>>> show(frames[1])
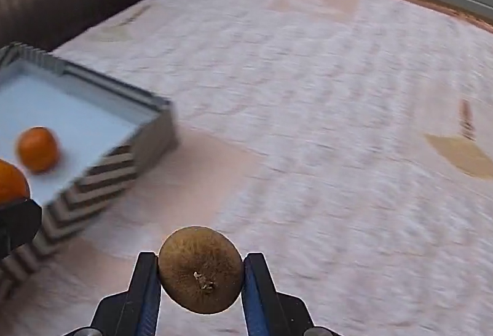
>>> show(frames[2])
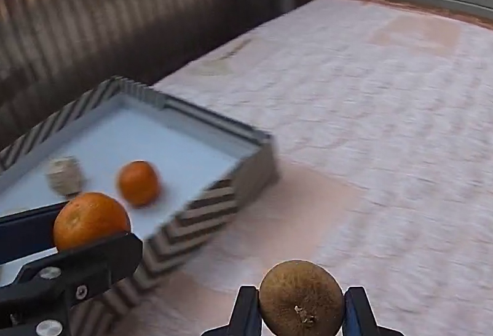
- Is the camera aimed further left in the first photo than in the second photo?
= no
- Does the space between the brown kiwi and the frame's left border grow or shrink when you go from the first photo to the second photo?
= grow
